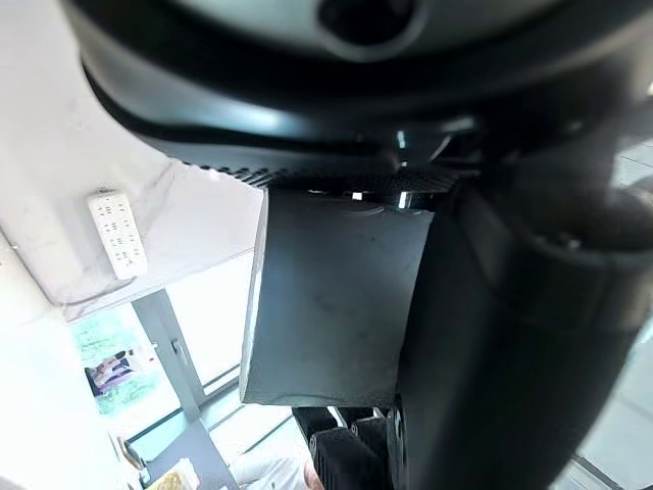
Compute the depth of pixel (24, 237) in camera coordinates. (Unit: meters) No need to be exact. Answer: 0.60
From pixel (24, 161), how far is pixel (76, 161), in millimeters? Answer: 76
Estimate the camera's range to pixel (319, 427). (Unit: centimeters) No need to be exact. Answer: 15
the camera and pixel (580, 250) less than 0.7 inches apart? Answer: no
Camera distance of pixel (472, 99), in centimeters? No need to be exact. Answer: 4
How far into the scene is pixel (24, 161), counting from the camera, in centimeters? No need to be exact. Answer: 54
